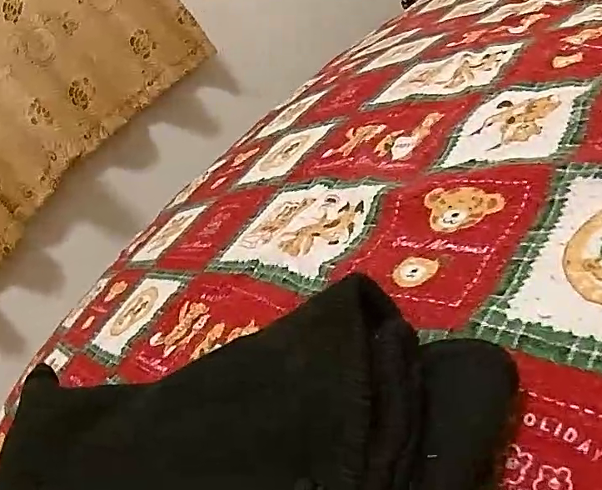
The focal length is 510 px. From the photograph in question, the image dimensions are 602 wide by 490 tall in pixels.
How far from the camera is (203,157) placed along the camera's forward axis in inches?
58.65

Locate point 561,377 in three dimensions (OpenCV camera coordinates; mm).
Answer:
(72, 35, 125)

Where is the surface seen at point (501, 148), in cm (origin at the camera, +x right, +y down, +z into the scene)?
(9.6, -5.1, 23.8)

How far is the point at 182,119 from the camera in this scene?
4.749 feet

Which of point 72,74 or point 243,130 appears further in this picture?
point 243,130

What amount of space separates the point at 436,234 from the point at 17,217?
121.9 centimetres

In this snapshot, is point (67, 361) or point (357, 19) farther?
point (357, 19)

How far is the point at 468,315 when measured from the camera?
167mm

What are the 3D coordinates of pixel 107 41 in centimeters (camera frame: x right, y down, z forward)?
(-53.1, -56.7, 124.0)

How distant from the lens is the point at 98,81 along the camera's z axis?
1.242 m

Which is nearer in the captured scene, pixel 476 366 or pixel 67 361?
pixel 476 366

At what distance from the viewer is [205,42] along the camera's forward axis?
1385 millimetres

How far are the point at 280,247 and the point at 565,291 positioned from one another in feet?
0.609

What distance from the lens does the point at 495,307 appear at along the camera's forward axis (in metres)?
0.161

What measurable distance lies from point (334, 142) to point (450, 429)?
312mm

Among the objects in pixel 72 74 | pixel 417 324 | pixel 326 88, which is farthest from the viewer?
pixel 72 74

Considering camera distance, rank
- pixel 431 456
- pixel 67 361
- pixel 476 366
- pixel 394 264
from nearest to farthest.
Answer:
pixel 431 456 < pixel 476 366 < pixel 394 264 < pixel 67 361

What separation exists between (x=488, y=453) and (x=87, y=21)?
4.690 ft

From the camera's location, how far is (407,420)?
0.118m

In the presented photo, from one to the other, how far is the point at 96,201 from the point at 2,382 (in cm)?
53.9

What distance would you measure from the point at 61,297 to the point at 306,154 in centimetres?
109.2

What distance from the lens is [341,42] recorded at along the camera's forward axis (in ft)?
5.694

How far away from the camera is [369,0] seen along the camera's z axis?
1790mm
